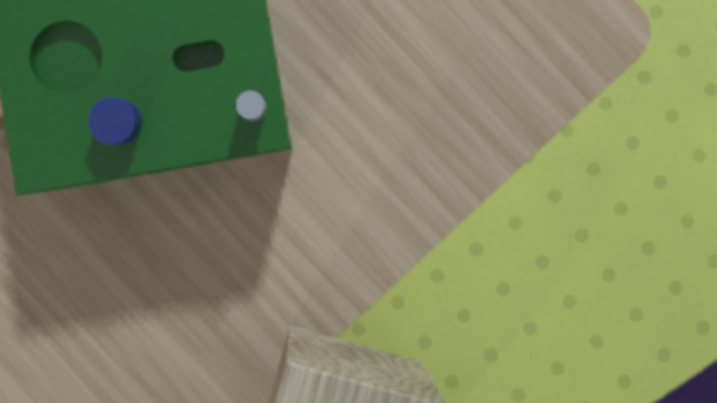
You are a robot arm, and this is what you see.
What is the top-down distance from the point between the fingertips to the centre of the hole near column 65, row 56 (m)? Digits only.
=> 0.134
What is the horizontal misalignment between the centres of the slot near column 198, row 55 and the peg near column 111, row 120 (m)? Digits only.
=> 0.038
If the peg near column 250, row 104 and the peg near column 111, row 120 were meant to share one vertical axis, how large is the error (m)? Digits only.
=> 0.049
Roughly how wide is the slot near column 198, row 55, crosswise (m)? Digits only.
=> 0.010
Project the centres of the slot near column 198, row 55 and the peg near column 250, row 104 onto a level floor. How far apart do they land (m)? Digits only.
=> 0.028
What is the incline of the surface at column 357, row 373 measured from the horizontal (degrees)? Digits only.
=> 89
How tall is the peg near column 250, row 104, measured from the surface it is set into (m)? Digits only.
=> 0.015
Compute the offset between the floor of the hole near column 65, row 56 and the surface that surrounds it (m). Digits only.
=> 0.006
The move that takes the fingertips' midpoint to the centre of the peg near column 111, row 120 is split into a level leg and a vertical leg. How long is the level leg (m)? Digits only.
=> 0.103
